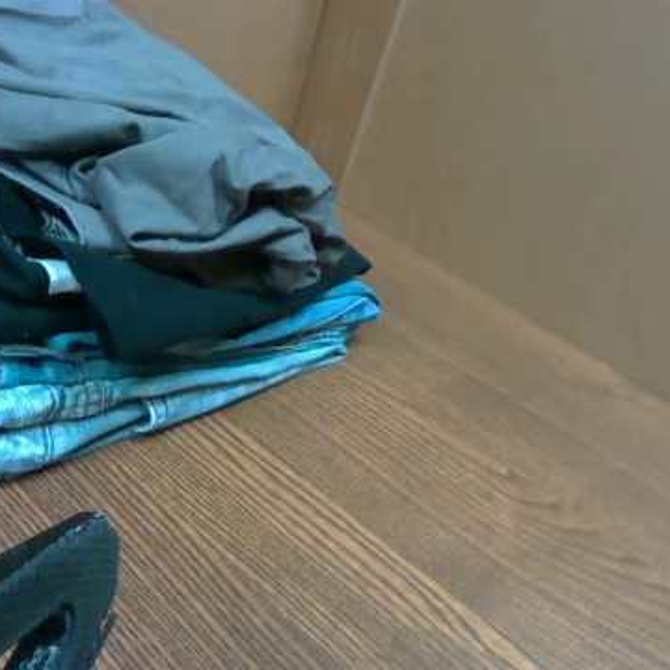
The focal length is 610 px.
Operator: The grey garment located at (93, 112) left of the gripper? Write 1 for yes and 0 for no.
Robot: 1
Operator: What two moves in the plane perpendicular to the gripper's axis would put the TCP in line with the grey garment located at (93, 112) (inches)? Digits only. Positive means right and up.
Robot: -5.5, 1.7
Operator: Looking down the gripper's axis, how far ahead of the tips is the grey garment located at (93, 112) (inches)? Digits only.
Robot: 8.4
